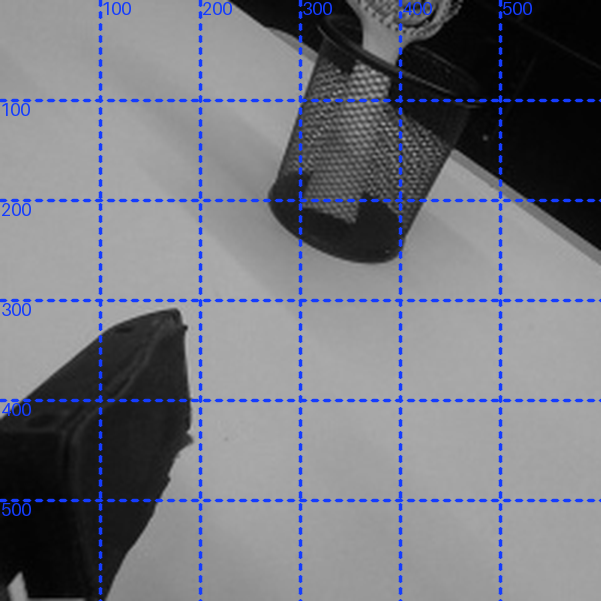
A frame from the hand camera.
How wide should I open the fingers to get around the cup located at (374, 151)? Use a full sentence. The true width of the cup located at (374, 151) is 7.6 cm.
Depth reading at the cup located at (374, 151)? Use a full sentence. The range from the camera to the cup located at (374, 151) is 25.9 cm.
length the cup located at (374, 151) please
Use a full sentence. The longest side of the cup located at (374, 151) is approximately 11.9 cm.
